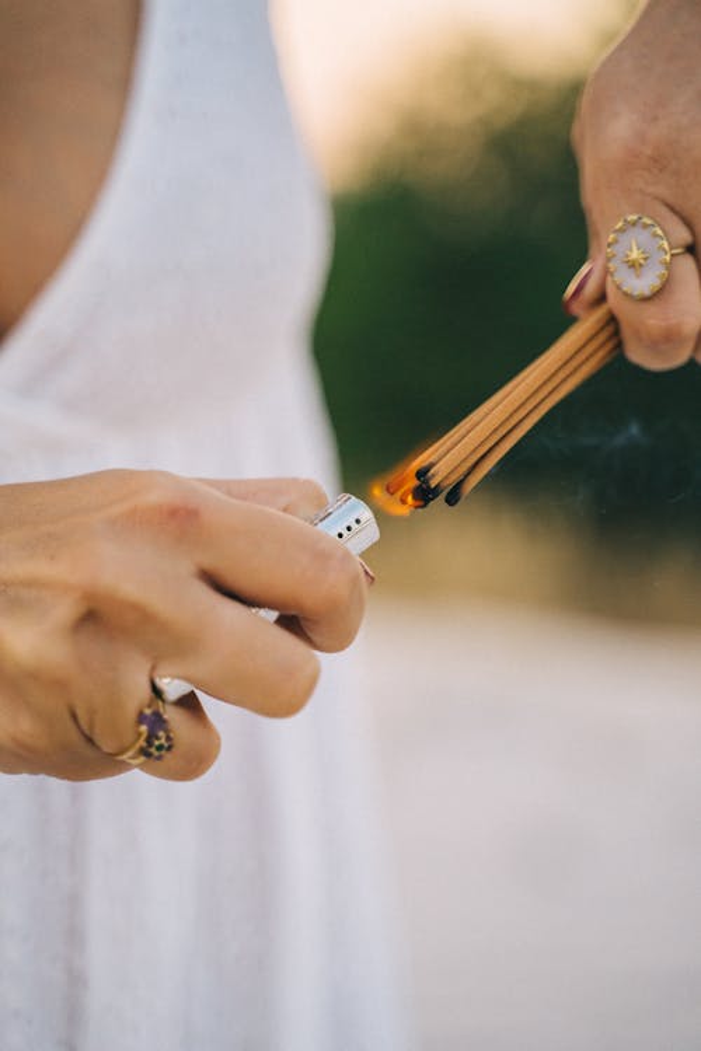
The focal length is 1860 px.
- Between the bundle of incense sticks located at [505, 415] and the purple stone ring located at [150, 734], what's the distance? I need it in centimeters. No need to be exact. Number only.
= 13
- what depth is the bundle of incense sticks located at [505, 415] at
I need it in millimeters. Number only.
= 490
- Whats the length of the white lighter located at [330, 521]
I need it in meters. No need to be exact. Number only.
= 0.07
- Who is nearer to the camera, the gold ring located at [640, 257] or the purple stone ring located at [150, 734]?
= purple stone ring
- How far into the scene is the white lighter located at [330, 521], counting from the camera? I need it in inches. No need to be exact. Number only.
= 18
